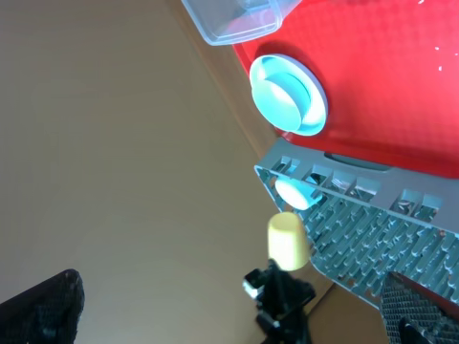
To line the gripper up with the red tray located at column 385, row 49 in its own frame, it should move 20 centimeters right and 5 centimeters up.
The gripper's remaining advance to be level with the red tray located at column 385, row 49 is 36 centimeters.
